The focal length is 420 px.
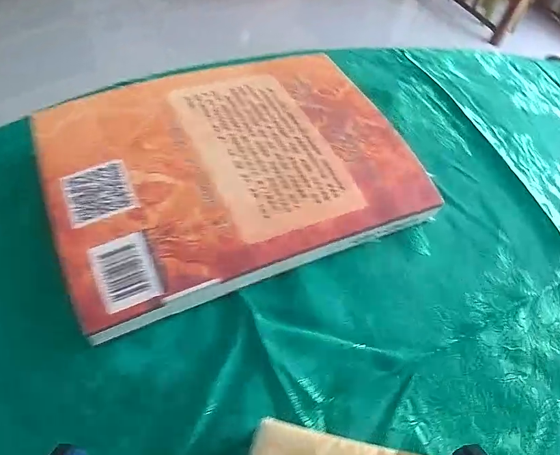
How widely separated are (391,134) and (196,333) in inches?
6.85

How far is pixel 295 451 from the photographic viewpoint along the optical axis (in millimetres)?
146

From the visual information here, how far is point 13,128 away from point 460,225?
0.318 meters

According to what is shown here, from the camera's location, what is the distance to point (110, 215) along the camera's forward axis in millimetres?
196

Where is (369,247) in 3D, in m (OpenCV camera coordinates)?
(0.051, 0.010, 0.239)

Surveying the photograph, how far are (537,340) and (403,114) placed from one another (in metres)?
0.194

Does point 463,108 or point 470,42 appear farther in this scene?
point 470,42

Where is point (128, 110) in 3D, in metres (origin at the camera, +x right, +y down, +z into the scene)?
(-0.088, -0.074, 0.236)

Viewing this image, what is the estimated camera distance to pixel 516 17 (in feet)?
5.085

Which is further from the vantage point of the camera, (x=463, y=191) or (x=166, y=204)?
(x=463, y=191)

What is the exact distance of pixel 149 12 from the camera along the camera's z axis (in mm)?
1381

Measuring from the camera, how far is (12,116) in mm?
1046

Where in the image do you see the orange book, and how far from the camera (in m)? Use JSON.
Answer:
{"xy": [220, 179], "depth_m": 0.219}

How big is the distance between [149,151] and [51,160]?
2.18 inches

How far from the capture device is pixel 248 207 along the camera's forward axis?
213mm

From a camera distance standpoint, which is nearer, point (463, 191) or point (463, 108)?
point (463, 191)

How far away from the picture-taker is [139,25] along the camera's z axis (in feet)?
4.349

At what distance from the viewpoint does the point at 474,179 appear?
0.959 ft
